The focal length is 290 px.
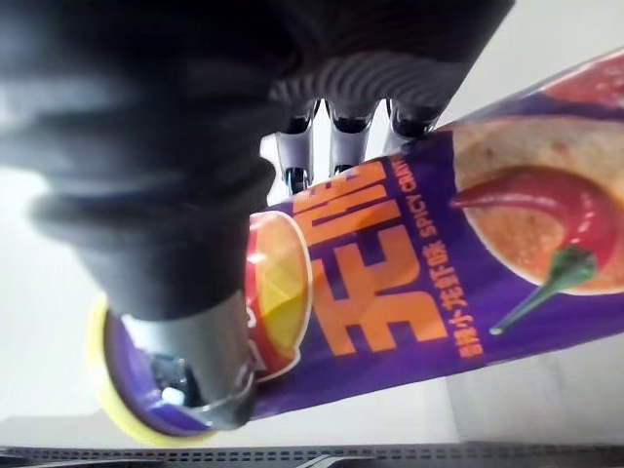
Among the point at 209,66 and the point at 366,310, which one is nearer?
the point at 209,66

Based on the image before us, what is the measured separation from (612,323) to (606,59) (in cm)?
7.2

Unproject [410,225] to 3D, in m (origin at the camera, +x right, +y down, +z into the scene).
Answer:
(0.031, -0.006, 0.085)

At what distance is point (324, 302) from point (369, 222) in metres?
0.03

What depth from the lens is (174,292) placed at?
0.06 m

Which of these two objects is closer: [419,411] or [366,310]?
[366,310]

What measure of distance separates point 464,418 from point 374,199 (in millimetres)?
483

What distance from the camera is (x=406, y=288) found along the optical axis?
0.08m

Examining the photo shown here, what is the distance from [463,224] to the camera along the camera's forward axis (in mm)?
81

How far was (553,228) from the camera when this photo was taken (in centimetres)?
7.5

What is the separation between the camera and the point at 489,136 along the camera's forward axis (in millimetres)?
83

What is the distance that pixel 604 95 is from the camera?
75 mm

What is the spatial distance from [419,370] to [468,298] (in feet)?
0.08

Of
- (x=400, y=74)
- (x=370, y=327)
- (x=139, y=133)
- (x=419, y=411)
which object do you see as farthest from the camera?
(x=419, y=411)

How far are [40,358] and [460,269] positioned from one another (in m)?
0.76

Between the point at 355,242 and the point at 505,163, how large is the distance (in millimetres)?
45

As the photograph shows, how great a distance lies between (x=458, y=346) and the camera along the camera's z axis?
0.267 feet

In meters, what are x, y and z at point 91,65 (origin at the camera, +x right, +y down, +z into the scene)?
(-0.026, -0.022, 0.036)

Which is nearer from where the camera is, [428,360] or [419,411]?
[428,360]

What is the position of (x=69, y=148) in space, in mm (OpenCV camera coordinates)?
(-33, -14, 42)

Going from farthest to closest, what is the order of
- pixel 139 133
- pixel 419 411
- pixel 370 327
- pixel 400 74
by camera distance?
pixel 419 411 > pixel 370 327 > pixel 400 74 > pixel 139 133

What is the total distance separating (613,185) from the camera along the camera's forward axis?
0.07 m

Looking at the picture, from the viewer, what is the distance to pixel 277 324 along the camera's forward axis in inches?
3.53
